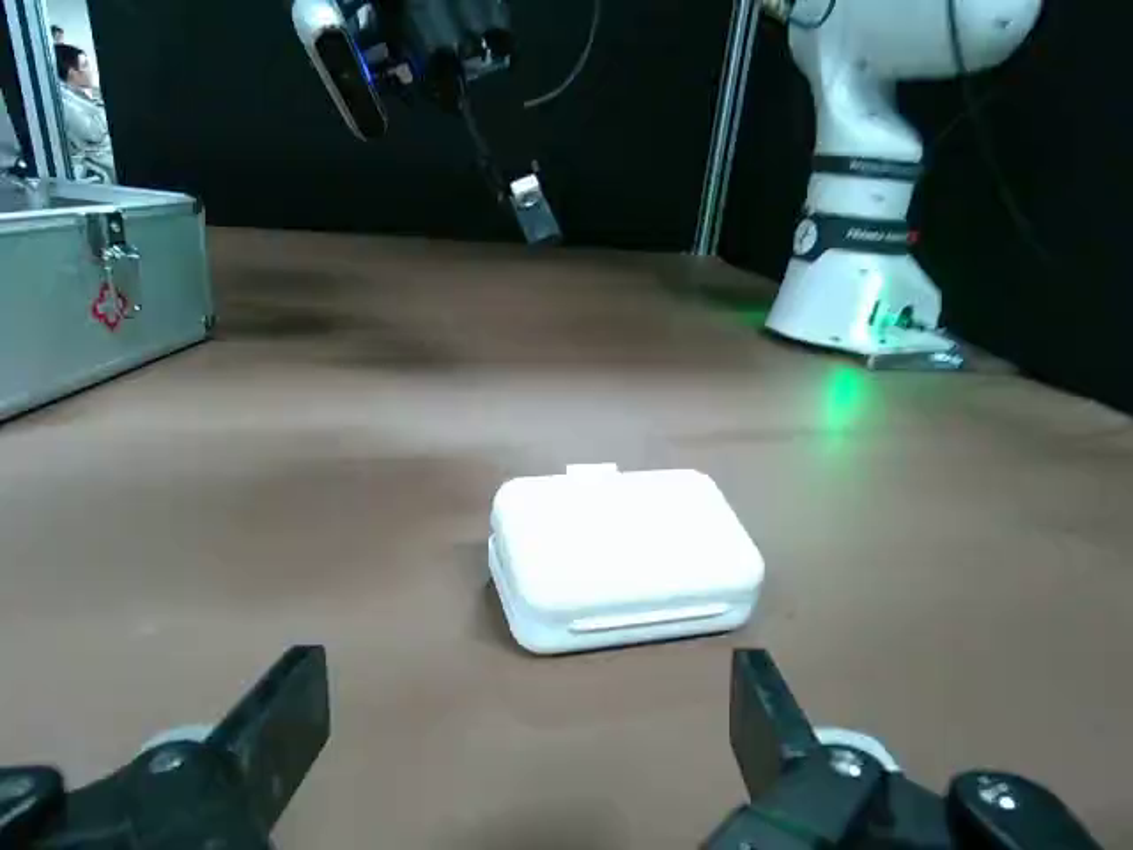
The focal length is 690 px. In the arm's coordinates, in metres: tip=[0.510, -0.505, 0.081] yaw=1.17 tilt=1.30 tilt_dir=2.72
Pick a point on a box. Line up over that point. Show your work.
Box: pixel (624, 553)
Spot straight below the gripper: below the picture
Error right in the picture ≈ 0.031 m
Error up in the picture ≈ 0.114 m
Picture right, in the arm's axes = (cos(yaw), sin(yaw)) = (cos(1.17), sin(1.17)) = (0.390, 0.921)
Picture up, in the arm's axes = (-sin(yaw), cos(yaw)) = (-0.921, 0.390)
Move = error right × picture right + error up × picture up = 0.031 × (0.390, 0.921) + 0.114 × (-0.921, 0.390) = (-0.093, 0.073) m
Goal = tip + move = (0.510, -0.505) + (-0.093, 0.073) = (0.417, -0.432) m
Length of the move = √((-0.093)² + 0.073²) = 0.118 m
Lined up to begin with (within 0.02 m)? 0.118 ≥ 0.02, so no
